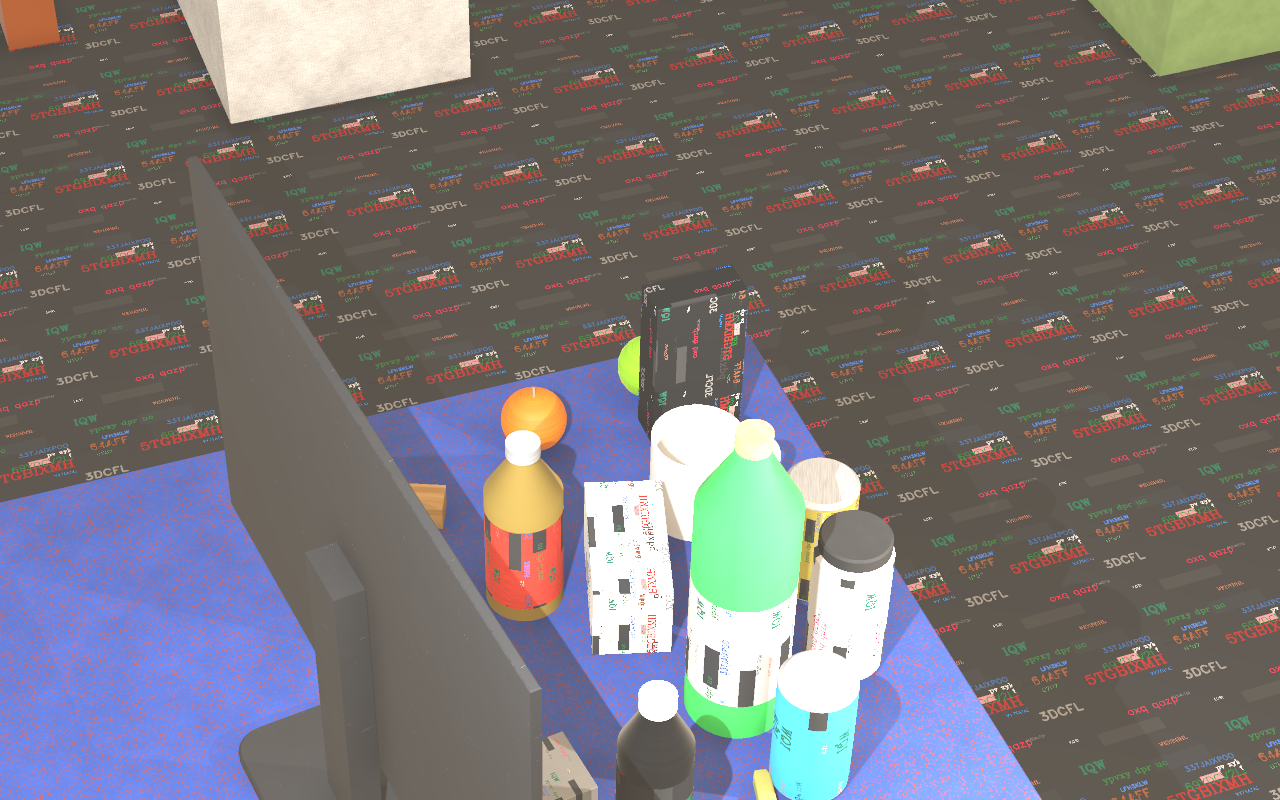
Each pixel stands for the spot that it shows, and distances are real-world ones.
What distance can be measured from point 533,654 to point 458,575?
56.3 cm

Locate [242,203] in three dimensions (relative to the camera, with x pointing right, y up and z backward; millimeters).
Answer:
(-669, 331, -4071)

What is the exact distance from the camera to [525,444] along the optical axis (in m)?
2.025

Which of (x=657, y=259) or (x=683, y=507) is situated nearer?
(x=683, y=507)

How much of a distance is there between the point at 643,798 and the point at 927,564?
1676 mm

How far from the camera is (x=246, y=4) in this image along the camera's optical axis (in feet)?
13.411

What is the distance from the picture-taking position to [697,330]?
2.216 m

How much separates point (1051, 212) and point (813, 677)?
231.5 cm

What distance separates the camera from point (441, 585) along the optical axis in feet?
5.189

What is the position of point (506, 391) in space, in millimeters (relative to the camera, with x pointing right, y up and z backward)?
(-130, 8, -2348)

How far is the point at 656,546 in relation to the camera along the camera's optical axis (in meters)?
2.090

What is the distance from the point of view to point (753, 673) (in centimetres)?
197.9

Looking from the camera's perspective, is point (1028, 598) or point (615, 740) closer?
point (615, 740)

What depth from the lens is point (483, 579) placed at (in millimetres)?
2161

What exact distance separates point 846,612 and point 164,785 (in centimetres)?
57.9

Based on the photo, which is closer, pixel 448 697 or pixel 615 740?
pixel 448 697

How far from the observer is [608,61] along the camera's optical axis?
440.7 cm
